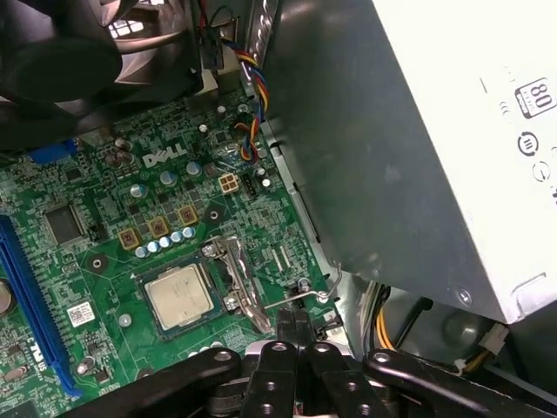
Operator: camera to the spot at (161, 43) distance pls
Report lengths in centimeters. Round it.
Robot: I'd estimate 14 centimeters.
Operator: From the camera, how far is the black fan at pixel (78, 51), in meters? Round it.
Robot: Around 0.11 meters.
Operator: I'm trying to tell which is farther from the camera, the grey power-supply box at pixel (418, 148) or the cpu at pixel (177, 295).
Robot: It would be the cpu.
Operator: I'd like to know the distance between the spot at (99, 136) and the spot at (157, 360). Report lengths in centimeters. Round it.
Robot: approx 14 centimeters
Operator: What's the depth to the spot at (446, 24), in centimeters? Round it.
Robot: The spot at (446, 24) sits about 9 centimeters away.
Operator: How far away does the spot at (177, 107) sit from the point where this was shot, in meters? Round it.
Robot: 0.22 meters or so.
